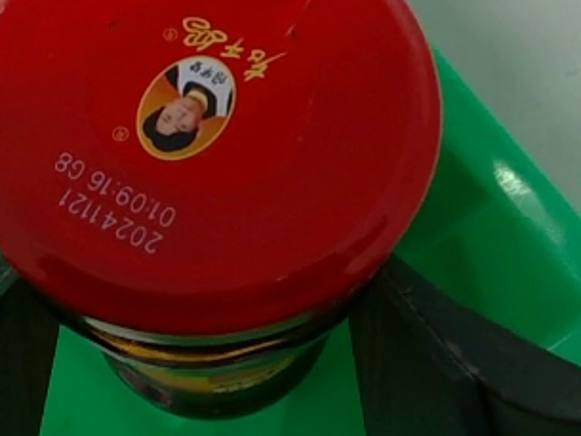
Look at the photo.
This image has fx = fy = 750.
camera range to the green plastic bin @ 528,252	150 mm.
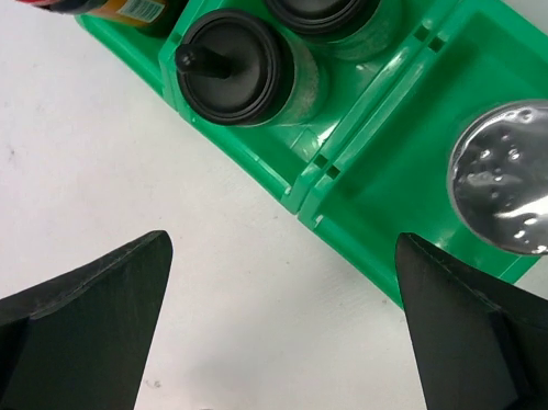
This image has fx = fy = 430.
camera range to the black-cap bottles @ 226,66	216 mm.
